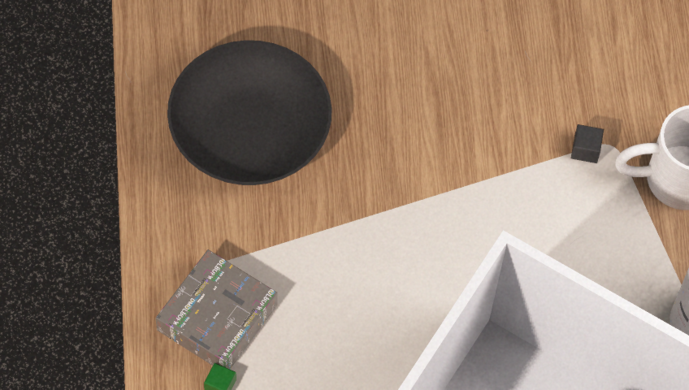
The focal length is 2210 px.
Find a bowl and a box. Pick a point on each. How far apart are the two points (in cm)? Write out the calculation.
Bowl: at (249, 112), depth ≈ 209.7 cm
Box: at (216, 310), depth ≈ 197.7 cm
Offset across the image ≈ 18.4 cm
Depth offset = 209.7 − 197.7 = 12.0 cm
Total distance = √(offset across the image² + depth offset²) = √(18.4² + 12.0²) = 22.0 cm
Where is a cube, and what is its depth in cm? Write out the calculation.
Location: (587, 144)
Opposite edges: (584, 161), (590, 126)
Span in pixels = √((590 − 584)² + (161 − 126)²) = 36 px
Actual span ≈ 3.3 cm
Distance from the camera = focal length × actual span ÷ span in pixels = 2210 × 3.3 ÷ 36 = 202.6 cm
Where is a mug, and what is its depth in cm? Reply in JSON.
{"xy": [665, 161], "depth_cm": 201.5}
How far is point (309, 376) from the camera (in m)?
1.985
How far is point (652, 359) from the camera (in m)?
1.884
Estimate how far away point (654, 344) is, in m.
1.859
